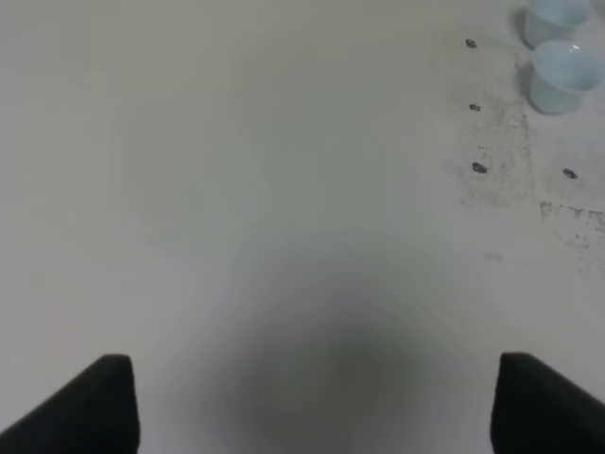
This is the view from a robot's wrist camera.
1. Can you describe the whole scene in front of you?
I'm looking at a pale, mostly empty surface with a blurry shadow in the lower middle. In the upper right are two small light-blue cups, near some dark scuffs and spots on the surface. The dark tips of my gripper show at the two bottom corners.
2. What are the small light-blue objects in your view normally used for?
They look like cups, which are normally used for holding drinks.
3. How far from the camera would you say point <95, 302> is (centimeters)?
Approximately 35.7 centimetres.
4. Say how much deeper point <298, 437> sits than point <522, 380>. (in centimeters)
Roughly 21.7 centimetres.
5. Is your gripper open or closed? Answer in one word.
Open
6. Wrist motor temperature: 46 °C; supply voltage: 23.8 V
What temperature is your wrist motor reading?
46 °C
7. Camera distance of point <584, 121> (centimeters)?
48.7 centimetres.
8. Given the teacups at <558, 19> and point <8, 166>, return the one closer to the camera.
Point <8, 166>, it seems.
